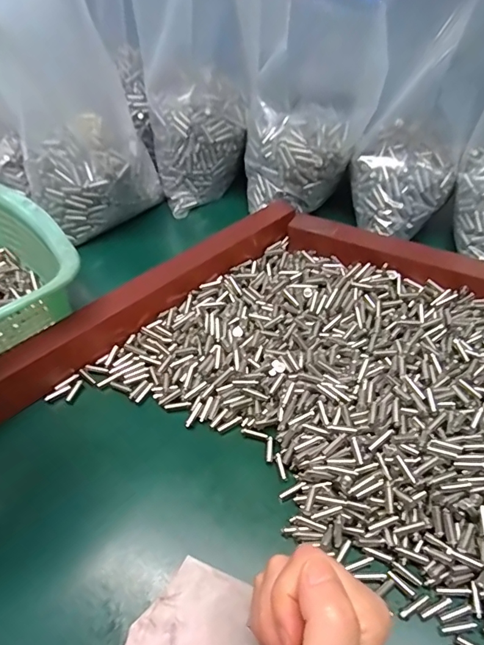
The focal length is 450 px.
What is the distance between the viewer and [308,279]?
0.432 m

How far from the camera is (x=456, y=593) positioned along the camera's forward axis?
239 mm

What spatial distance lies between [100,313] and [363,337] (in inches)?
8.89

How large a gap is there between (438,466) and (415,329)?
137mm

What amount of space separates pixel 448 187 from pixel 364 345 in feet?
0.635

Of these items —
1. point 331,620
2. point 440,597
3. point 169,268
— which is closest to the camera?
point 331,620

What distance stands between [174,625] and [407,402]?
0.212 m

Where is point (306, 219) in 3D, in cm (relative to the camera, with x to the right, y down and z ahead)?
(6.7, -10.2, 46.8)

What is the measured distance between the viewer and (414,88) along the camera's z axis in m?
0.416

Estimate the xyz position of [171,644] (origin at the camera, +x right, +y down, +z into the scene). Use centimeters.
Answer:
(-4.1, 18.5, 23.8)

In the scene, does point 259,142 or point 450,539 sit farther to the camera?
point 259,142

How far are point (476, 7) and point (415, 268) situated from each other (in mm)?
197

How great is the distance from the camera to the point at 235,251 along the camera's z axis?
0.459 m

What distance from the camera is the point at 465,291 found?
1.308 ft

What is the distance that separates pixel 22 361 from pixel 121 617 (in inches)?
7.93

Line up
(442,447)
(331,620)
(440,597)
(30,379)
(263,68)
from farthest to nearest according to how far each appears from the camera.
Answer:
(263,68), (30,379), (442,447), (440,597), (331,620)

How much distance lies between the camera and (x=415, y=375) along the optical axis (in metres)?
0.337

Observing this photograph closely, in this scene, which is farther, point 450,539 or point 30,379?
point 30,379

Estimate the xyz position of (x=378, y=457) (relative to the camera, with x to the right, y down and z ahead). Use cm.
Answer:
(9.4, 9.3, 29.0)

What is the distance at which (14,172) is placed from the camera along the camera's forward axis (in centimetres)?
53.2

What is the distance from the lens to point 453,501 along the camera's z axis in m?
0.260

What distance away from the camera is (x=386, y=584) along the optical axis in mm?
248

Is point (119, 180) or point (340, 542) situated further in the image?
point (119, 180)
